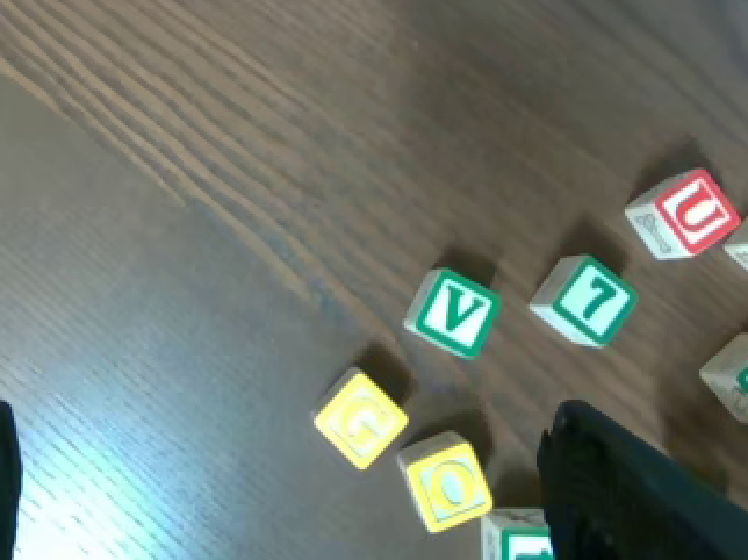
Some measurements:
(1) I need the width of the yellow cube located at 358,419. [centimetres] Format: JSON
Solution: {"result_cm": 3.4}
